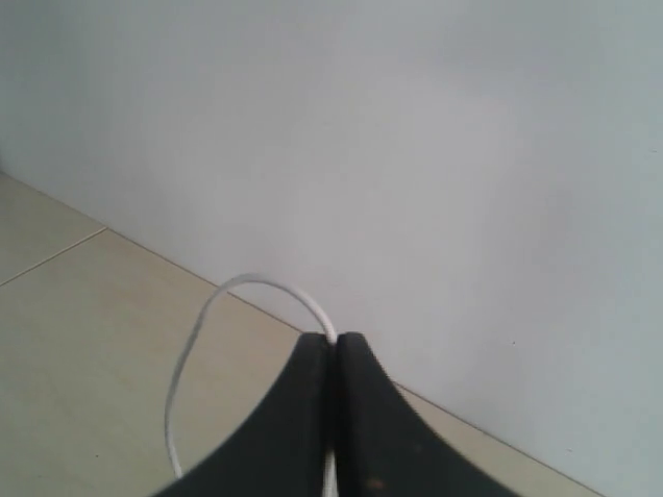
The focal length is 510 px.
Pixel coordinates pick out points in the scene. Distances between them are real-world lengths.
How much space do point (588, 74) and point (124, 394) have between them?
66.6 cm

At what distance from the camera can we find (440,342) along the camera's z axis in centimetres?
64.2

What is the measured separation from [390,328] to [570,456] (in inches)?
9.89

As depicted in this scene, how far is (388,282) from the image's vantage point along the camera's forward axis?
64.3 cm

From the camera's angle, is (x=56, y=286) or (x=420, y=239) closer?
(x=420, y=239)

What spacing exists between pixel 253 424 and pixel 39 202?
1186 millimetres

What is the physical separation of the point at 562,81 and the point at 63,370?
0.73 m

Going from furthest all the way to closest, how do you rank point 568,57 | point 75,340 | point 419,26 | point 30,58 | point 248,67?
point 30,58 > point 75,340 > point 248,67 > point 419,26 > point 568,57

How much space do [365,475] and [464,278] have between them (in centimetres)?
52.4

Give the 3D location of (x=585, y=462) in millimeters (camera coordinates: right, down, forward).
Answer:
(289, 243, 602)

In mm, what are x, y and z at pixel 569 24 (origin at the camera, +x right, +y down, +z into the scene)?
(181, -170, 388)

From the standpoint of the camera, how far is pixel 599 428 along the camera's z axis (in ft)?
1.86

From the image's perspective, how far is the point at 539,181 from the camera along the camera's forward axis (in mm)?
465

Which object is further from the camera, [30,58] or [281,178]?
[30,58]

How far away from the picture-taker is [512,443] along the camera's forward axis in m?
0.66

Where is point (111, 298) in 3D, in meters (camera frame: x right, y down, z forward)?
(-0.367, 0.083, 0.864)

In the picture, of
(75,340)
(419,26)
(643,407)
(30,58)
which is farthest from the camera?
(30,58)

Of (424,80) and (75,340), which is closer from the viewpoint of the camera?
(424,80)

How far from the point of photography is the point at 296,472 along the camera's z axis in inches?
2.63

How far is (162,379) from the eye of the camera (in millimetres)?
734

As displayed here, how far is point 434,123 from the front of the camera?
0.50 meters

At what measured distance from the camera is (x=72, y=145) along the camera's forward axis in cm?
94.3

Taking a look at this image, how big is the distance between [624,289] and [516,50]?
23.4 cm
